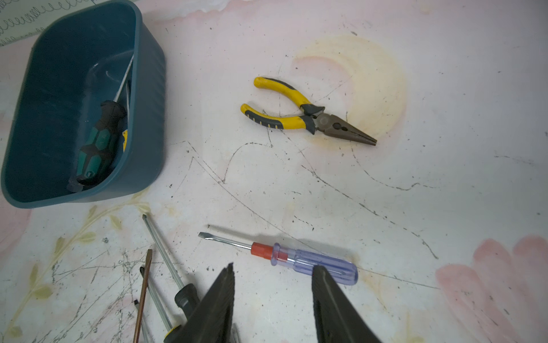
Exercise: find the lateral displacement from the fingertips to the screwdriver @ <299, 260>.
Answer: From here, 26 millimeters to the right.
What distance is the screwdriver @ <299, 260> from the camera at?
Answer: Roughly 185 millimeters from the viewpoint.
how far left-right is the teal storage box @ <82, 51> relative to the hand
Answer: 293 millimeters to the left or so.
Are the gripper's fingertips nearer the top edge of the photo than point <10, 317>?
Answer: Yes.
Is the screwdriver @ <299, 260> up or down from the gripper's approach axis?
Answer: For pointing at the screwdriver @ <299, 260>, the required vertical shift in the gripper's own frame is down.
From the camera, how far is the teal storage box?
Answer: The camera is 295 millimeters from the teal storage box.
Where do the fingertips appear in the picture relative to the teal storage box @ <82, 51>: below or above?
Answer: In the picture, the fingertips are below the teal storage box @ <82, 51>.
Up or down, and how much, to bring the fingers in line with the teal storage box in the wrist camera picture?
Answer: 105 millimeters up relative to the gripper axis.
